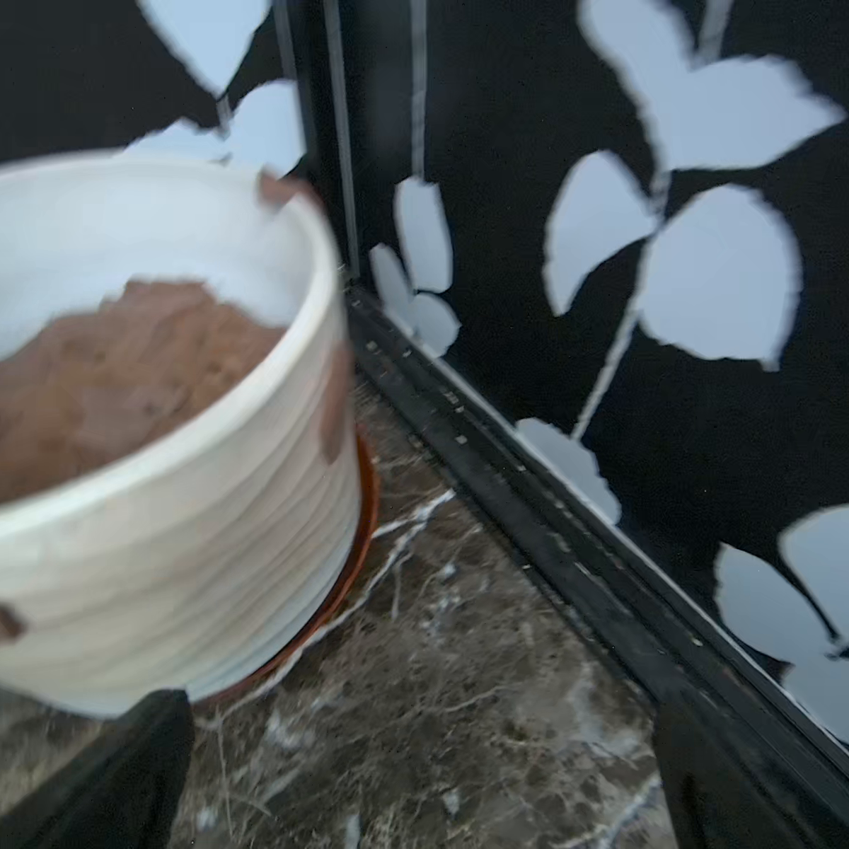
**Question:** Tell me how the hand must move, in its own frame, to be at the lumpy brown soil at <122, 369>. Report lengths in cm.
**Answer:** left: 13.5, up: 1.7, forward: 14.2

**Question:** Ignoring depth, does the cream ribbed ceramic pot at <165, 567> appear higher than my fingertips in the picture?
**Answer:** yes

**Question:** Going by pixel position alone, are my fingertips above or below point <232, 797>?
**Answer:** above

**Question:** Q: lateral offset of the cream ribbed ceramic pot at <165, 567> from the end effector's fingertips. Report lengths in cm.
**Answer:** left: 7.4

